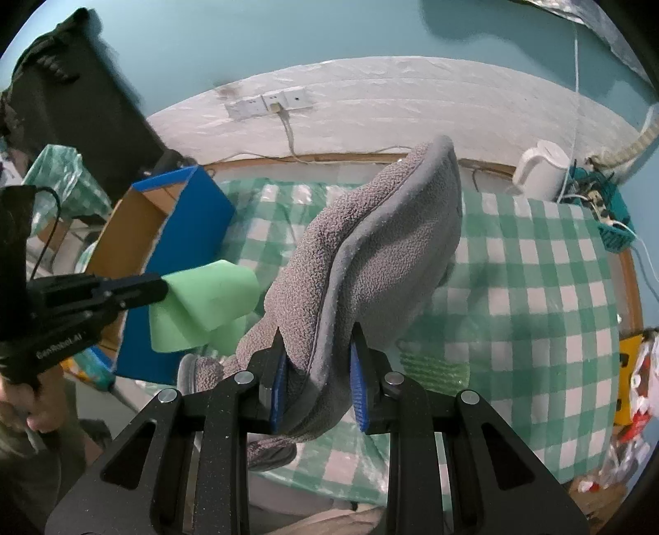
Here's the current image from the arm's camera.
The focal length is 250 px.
how far away is the spot at pixel (389, 320) from the camera in this shot
Tell me briefly.

Estimated at 12.2 centimeters.

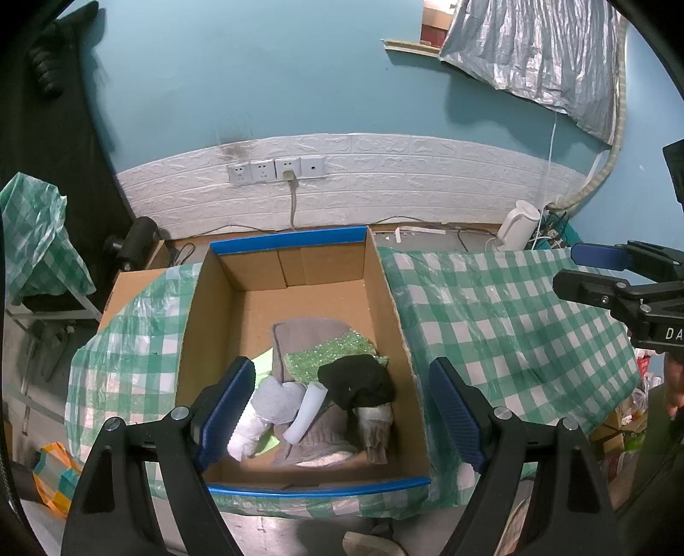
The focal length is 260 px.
how far away is the spot at pixel (484, 291) from the camera in this shot
Tell me briefly.

Estimated at 42.5 centimeters.

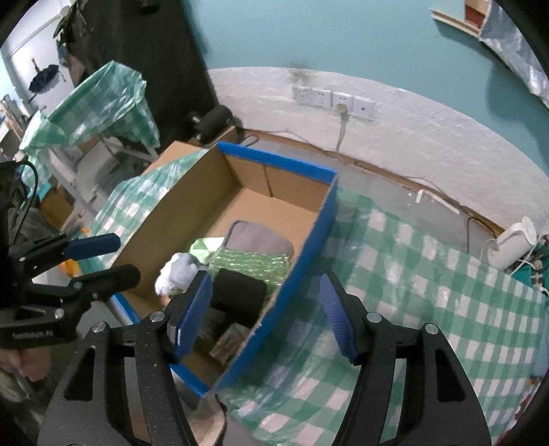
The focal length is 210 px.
how far away is the spot at pixel (192, 199) from the camera in this shot
Tell me briefly.

Estimated at 36.0 centimeters.

